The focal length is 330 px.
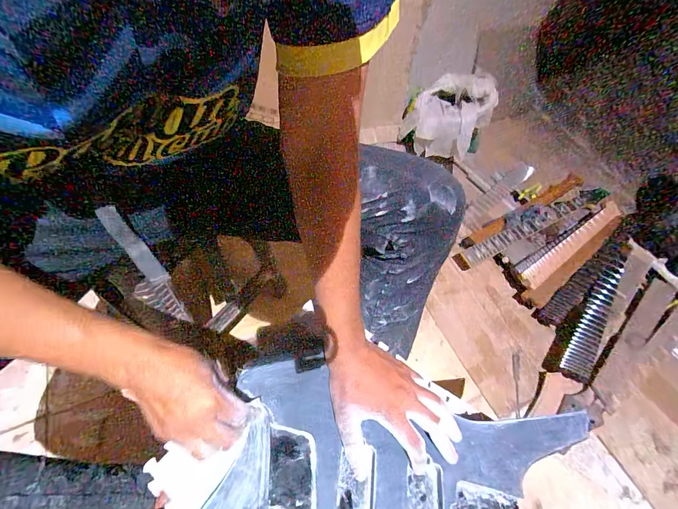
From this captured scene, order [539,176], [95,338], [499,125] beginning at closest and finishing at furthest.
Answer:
[95,338] → [539,176] → [499,125]

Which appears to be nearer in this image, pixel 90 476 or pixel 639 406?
pixel 90 476

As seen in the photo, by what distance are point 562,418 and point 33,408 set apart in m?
1.05

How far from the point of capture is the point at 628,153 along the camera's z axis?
115.5cm

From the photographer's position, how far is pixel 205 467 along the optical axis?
15.41 inches

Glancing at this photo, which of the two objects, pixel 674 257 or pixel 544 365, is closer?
pixel 544 365

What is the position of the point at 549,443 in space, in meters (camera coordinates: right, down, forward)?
(0.254, 0.228, 0.396)

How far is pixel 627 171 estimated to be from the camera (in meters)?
1.16

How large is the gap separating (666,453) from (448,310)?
58.7 cm

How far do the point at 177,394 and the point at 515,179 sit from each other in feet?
4.58

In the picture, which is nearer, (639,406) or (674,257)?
(639,406)

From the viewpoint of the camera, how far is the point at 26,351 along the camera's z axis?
0.932ft

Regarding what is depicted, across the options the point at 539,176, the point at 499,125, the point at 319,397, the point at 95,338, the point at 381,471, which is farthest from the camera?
the point at 499,125

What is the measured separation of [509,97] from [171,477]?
1.71 metres

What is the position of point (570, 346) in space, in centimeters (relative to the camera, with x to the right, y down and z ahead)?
(63.5, 25.1, 90.0)

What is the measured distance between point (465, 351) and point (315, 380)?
657 mm

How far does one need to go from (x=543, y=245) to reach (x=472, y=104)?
0.56 metres

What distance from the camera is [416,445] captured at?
35.2cm

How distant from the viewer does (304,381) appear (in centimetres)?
41.3

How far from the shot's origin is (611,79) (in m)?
1.20

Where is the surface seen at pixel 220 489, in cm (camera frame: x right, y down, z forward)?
(-12.7, 25.0, 35.1)

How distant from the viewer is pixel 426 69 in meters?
1.21

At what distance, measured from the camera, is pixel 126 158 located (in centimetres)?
31.5
